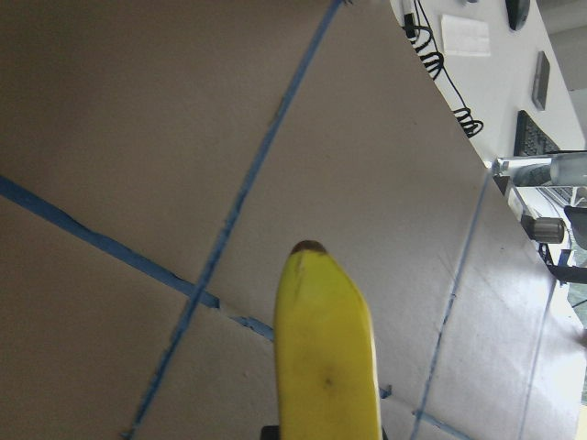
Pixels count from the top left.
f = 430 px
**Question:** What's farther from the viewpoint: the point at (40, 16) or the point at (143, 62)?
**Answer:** the point at (143, 62)

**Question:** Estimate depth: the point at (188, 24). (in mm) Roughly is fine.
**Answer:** ~333 mm

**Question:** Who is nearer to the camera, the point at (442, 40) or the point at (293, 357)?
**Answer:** the point at (293, 357)

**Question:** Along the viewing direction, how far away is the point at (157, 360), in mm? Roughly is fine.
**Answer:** ~326 mm

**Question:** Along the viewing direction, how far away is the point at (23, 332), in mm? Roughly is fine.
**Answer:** ~265 mm

